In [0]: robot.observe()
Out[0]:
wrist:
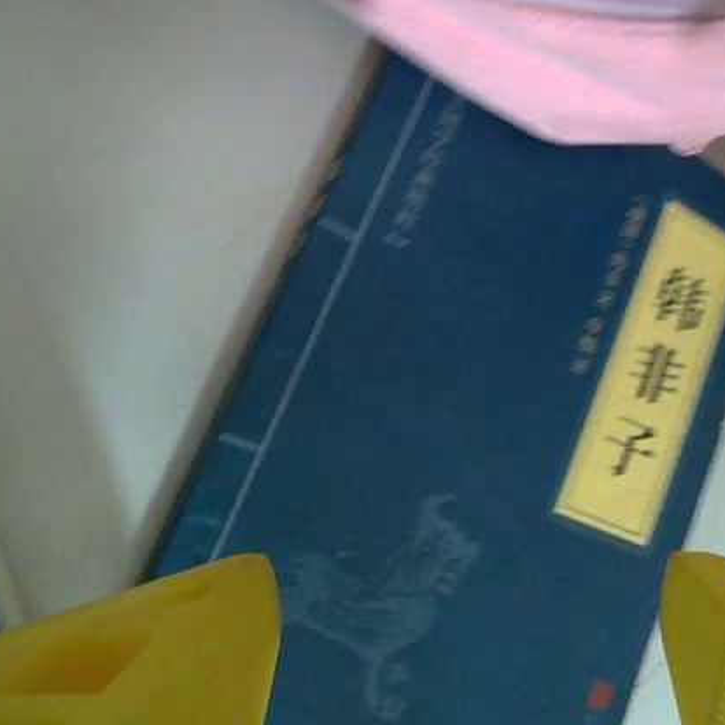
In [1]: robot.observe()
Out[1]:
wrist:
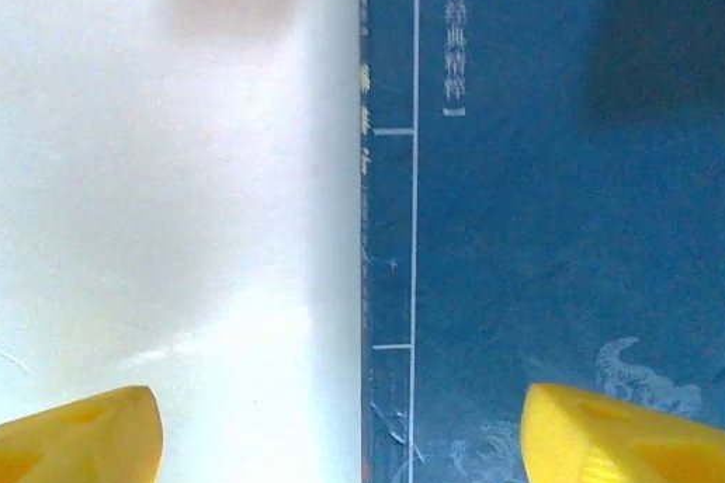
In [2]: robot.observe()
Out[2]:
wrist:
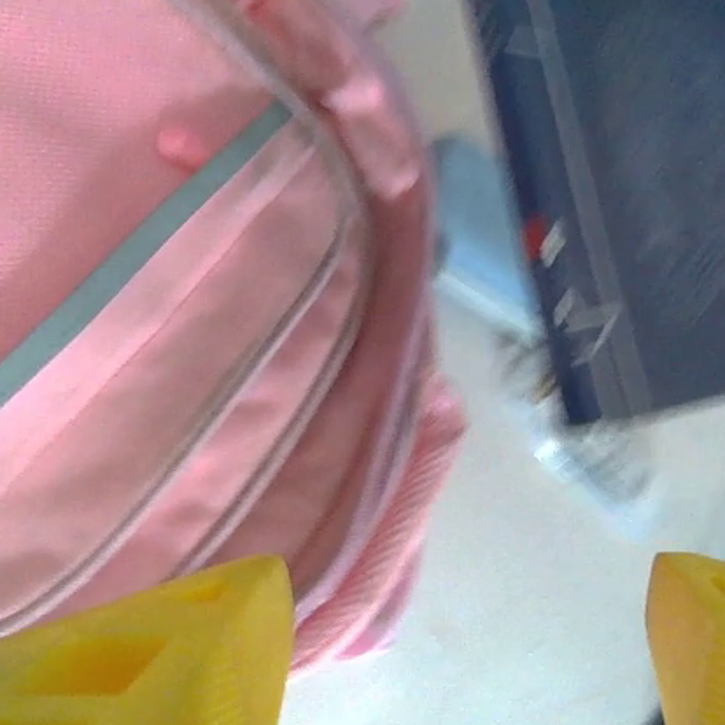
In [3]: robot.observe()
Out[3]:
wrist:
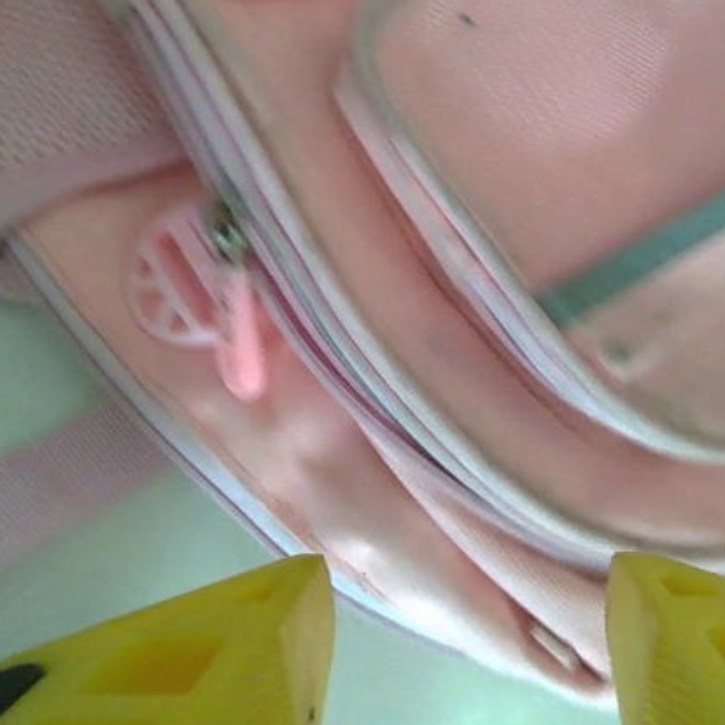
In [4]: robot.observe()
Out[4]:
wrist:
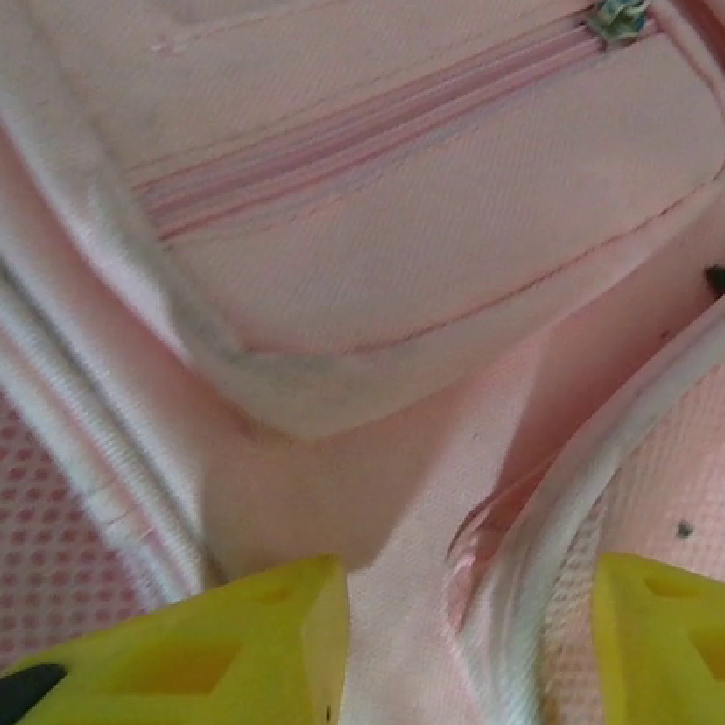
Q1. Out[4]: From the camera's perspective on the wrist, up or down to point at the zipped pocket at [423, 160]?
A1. up

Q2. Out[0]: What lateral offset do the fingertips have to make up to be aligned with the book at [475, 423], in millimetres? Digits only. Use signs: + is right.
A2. 2

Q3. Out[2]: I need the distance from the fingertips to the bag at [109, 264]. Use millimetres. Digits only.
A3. 174

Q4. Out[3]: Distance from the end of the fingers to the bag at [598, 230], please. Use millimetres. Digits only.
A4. 96

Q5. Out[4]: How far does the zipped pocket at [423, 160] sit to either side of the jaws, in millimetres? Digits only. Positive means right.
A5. -8

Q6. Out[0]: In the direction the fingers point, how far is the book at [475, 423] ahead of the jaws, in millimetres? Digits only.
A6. 72

